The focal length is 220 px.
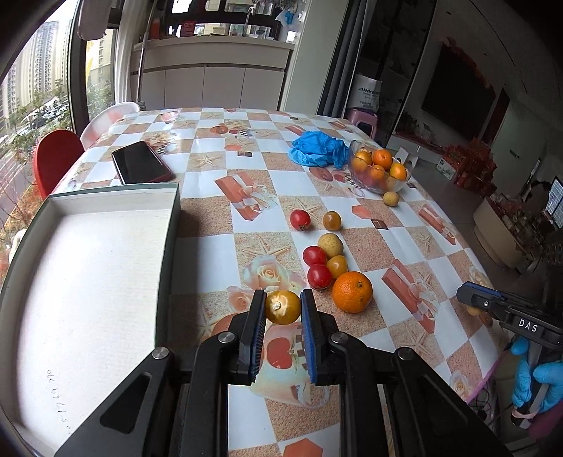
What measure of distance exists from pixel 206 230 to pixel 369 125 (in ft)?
6.097

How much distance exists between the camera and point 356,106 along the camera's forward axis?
1.453 m

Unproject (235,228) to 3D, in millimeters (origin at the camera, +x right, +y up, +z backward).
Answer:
(-53, 13, -231)

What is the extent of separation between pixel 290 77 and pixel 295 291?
5.131ft

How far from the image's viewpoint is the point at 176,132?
1.262ft

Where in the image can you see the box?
(92, 267)

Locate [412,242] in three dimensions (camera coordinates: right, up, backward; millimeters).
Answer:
(192, -3, -284)

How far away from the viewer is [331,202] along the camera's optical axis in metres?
0.302

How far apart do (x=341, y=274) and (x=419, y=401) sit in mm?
163

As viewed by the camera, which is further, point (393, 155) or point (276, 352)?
point (393, 155)

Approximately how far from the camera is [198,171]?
294 millimetres

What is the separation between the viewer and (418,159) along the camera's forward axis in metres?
2.329

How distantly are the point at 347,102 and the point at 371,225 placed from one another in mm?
1612

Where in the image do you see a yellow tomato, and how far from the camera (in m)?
(282, 307), 0.107 m

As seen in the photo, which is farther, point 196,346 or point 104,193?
point 104,193

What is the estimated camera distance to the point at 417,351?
0.557 feet

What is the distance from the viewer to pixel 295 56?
1.090 meters

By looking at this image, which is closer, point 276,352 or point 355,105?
point 276,352

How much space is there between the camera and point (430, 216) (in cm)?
34.7
